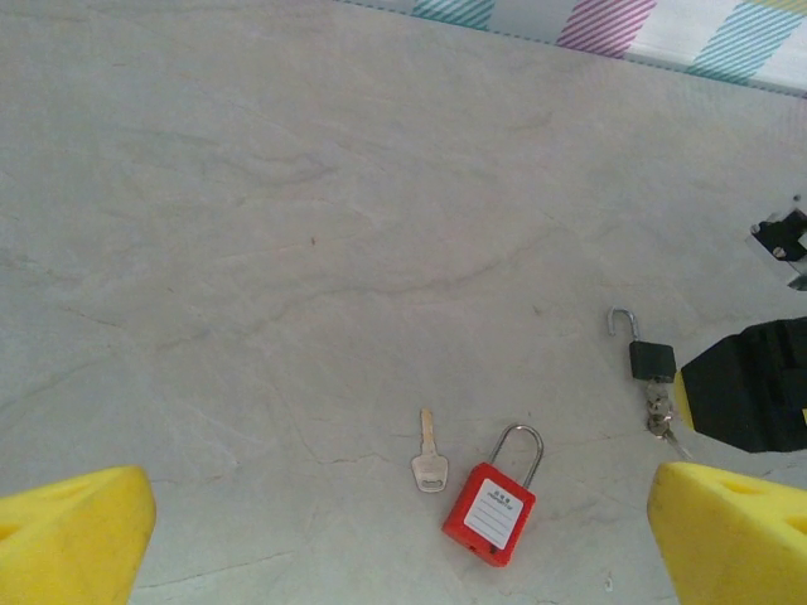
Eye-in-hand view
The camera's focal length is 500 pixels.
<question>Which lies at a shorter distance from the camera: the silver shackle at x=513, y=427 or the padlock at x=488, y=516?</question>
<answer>padlock</answer>
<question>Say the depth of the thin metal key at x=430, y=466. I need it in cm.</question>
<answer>31.2</answer>
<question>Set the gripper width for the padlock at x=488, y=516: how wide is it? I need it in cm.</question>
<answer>4.1</answer>
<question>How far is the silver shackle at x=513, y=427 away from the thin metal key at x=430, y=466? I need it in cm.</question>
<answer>6.5</answer>
